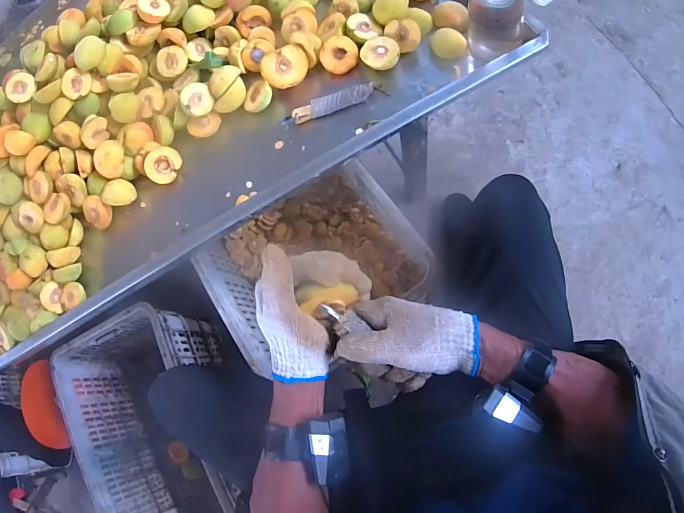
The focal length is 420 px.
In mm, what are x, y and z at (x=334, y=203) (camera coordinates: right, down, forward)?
(-16, -121, 953)

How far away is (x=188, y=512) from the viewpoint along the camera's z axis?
37.20 inches

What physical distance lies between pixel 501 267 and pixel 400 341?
16.0 centimetres

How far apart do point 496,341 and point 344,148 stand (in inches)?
12.76

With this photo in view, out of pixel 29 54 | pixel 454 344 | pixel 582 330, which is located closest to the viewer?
pixel 454 344

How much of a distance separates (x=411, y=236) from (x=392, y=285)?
0.579 feet

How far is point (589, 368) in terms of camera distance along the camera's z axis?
34.7 cm

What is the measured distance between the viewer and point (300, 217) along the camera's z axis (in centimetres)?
97.2

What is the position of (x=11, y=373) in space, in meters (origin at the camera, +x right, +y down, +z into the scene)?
(-1.048, 0.408, 0.993)

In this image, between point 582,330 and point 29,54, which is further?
point 582,330

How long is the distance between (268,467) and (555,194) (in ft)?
3.057

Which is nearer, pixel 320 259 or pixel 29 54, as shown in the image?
pixel 320 259

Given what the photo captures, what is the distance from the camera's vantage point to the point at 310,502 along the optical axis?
14.34 inches

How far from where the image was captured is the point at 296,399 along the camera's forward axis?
399mm

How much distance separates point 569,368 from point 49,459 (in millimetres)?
1363

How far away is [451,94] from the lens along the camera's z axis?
21.65 inches

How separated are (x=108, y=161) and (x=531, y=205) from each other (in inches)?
26.36

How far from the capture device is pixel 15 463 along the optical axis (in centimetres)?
83.5

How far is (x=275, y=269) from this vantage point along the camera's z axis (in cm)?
38.1

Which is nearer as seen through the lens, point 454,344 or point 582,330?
point 454,344

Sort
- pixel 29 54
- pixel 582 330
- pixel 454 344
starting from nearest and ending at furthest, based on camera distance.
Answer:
pixel 454 344, pixel 29 54, pixel 582 330

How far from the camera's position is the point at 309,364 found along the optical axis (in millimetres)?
403

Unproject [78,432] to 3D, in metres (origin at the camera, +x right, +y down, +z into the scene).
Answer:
(-0.600, 0.432, 0.771)
